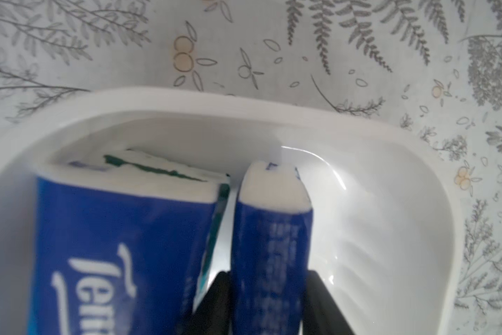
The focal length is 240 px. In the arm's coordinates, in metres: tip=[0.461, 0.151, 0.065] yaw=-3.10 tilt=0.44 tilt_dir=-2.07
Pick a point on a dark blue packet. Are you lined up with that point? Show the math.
Dark blue packet: pixel (271, 230)
Where the gripper would land: (267, 283)
Offset right in the picture ≈ -0.004 m
Offset up in the picture ≈ 0.028 m
Picture right, in the arm's axes = (cos(yaw), sin(yaw)) = (cos(-3.10), sin(-3.10)) = (-0.999, -0.042)
Picture up, in the arm's axes = (-sin(yaw), cos(yaw)) = (0.042, -0.999)
Move = offset right · picture right + offset up · picture up = -0.004 · (-0.999, -0.042) + 0.028 · (0.042, -0.999) = (0.005, -0.028) m
Target = tip + move = (0.461, 0.151) + (0.005, -0.028) = (0.466, 0.123) m
Distance to move = √(0.005² + (-0.028)²) = 0.028 m
Lined up (within 0.02 m)? 0.028 ≥ 0.02, so no
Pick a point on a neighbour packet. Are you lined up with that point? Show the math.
Neighbour packet: pixel (122, 230)
Where the gripper would land: (267, 283)
Offset right in the picture ≈ -0.046 m
Offset up in the picture ≈ 0.032 m
Picture right, in the arm's axes = (cos(yaw), sin(yaw)) = (cos(-3.10), sin(-3.10)) = (-0.999, -0.042)
Picture up, in the arm's axes = (-sin(yaw), cos(yaw)) = (0.042, -0.999)
Move = offset right · picture right + offset up · picture up = -0.046 · (-0.999, -0.042) + 0.032 · (0.042, -0.999) = (0.047, -0.030) m
Target = tip + move = (0.461, 0.151) + (0.047, -0.030) = (0.508, 0.121) m
Distance to move = √(0.047² + (-0.030)²) = 0.056 m
Lined up (within 0.02 m)? 0.056 ≥ 0.02, so no
